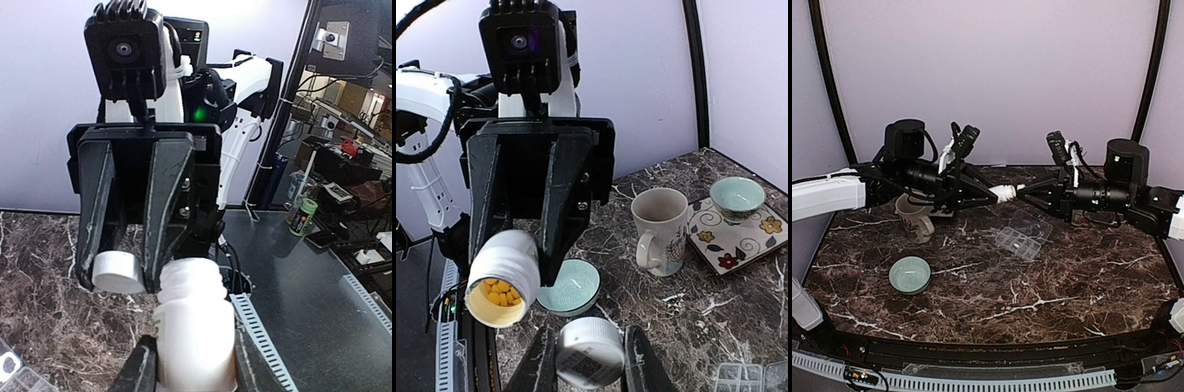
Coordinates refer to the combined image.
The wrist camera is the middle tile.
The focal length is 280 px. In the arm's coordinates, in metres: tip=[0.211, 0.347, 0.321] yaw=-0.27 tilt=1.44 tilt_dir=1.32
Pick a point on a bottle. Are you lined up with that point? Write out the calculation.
Bottle: pixel (503, 278)
Spot straight below the gripper: (589, 338)
Gap right in the image ≈ -0.024 m
Gap up in the image ≈ 0.009 m
Image right, in the arm's axes = (cos(yaw), sin(yaw)) = (cos(-0.27), sin(-0.27)) = (0.964, -0.267)
Image up, in the arm's axes = (-sin(yaw), cos(yaw)) = (0.267, 0.964)
Move = gap right × image right + gap up × image up = -0.024 × (0.964, -0.267) + 0.009 × (0.267, 0.964) = (-0.021, 0.015) m
Target = tip + move = (0.211, 0.347) + (-0.021, 0.015) = (0.190, 0.362) m
Distance to move = √((-0.021)² + 0.015²) = 0.026 m
Lined up (within 0.02 m)? 0.026 ≥ 0.02, so no
